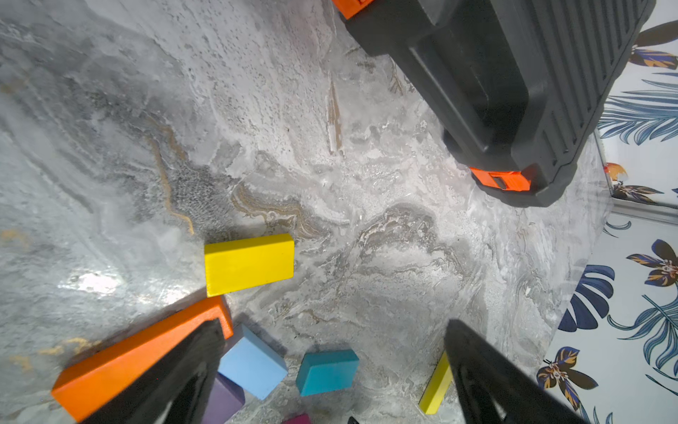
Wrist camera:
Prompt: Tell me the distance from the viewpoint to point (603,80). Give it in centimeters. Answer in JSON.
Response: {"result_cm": 23.3}

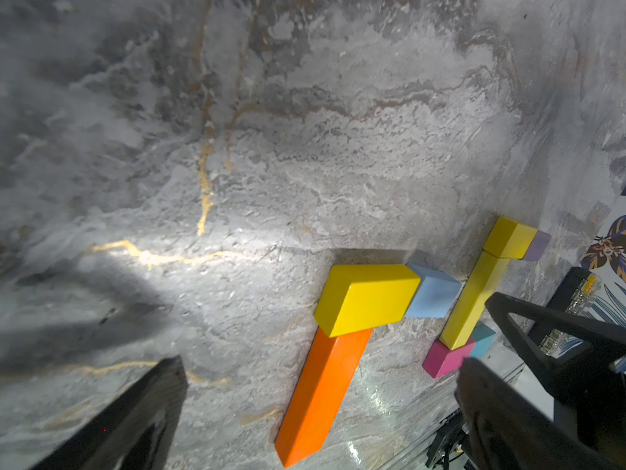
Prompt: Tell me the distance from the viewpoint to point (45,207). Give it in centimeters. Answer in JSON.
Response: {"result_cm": 7.4}

